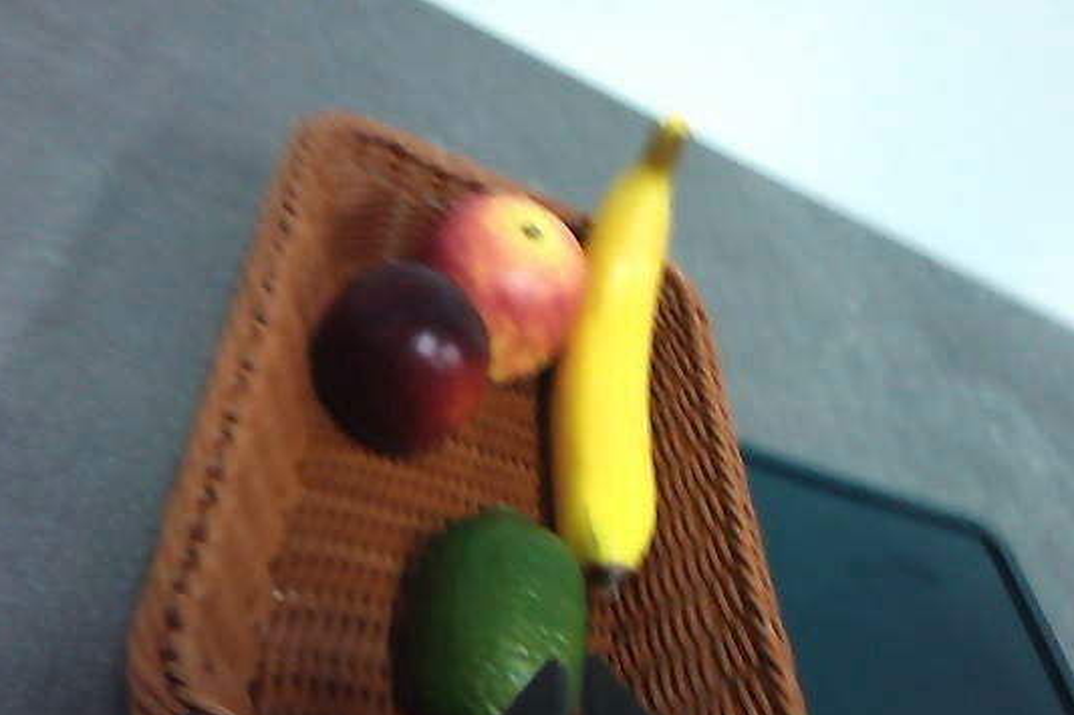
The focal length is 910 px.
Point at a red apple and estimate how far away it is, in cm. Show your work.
Position in the image: (512, 276)
Edge pixels: (479, 196), (558, 355)
Size in the image = sqrt((558 - 479)^2 + (355 - 196)^2) = 178 px
Actual size: about 7.1 cm
Depth = focal length * actual size / size in the image = 910 * 7.1 / 178 = 36.3 cm
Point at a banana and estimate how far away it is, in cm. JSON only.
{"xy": [611, 365], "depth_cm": 37.7}
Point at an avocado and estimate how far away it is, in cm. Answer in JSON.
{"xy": [490, 623], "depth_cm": 26.4}
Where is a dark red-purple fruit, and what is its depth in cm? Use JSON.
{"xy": [399, 355], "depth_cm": 30.9}
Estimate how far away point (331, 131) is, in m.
0.361
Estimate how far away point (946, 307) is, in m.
0.770
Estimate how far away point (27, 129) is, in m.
0.369
